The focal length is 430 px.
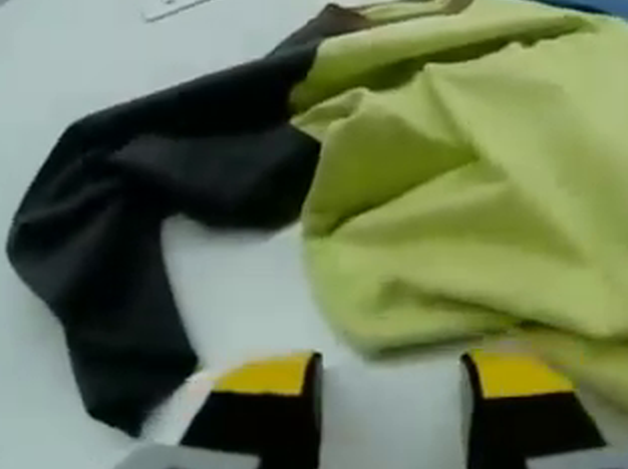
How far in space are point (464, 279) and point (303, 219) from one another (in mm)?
66

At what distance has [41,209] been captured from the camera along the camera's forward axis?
164 mm

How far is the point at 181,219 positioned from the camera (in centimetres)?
18.7

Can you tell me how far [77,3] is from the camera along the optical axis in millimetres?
467

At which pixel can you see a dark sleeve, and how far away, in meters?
(131, 229), 0.170 meters

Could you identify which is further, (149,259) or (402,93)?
(402,93)

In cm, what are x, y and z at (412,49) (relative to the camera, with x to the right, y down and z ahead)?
(5.5, -10.6, 22.2)

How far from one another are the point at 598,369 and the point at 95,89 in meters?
0.349

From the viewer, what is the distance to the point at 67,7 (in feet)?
1.531

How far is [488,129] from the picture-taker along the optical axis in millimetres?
164

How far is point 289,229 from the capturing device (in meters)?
0.175

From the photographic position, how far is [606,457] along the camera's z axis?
0.059 metres

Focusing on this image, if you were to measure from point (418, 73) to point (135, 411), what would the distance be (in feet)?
0.726

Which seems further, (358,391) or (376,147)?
(376,147)

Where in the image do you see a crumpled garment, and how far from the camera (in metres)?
(532, 189), 0.138 metres

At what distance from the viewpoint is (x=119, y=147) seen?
188 millimetres

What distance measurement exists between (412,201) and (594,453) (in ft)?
0.385

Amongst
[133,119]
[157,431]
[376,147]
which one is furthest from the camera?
[133,119]

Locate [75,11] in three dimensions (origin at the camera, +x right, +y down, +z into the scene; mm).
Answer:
(-333, -275, 440)
